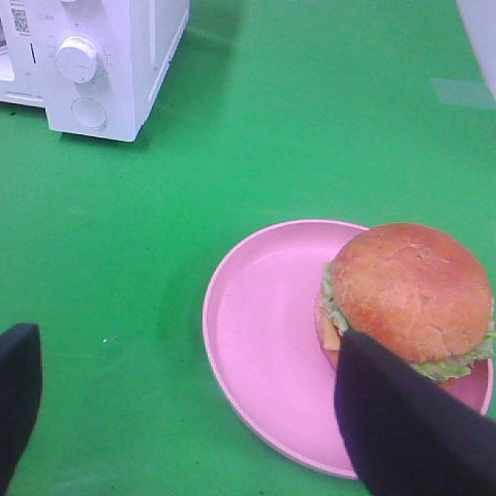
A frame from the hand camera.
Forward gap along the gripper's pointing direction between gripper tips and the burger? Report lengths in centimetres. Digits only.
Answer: 15.4
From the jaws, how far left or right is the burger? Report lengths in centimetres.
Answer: right 12.3
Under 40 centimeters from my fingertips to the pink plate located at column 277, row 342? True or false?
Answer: true
